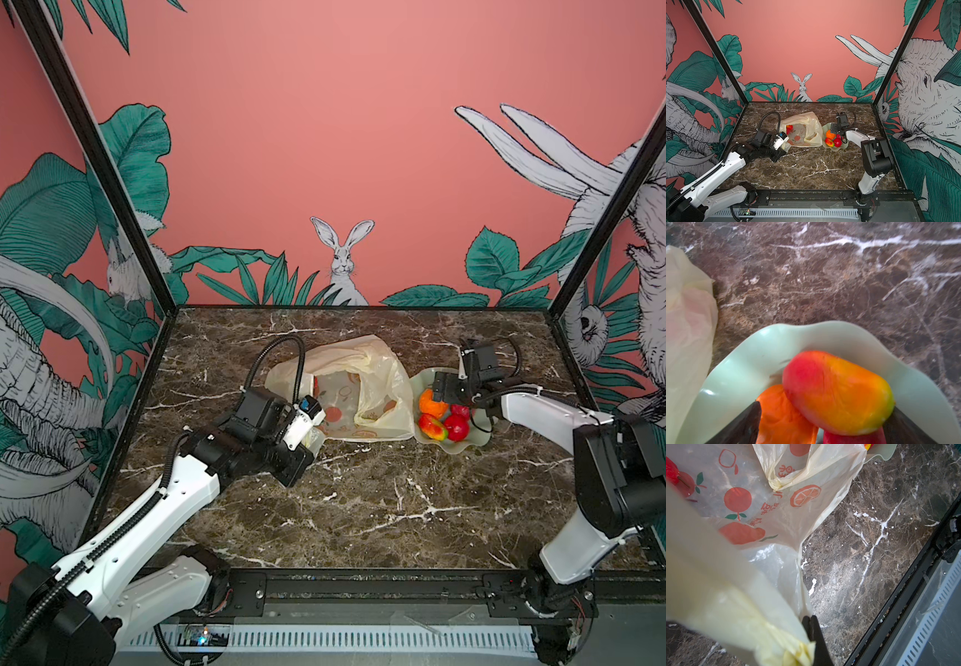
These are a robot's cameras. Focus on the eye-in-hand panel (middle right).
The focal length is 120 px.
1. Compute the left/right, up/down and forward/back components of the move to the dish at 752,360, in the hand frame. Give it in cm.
left by 7.0; up by 1.1; forward by 3.9
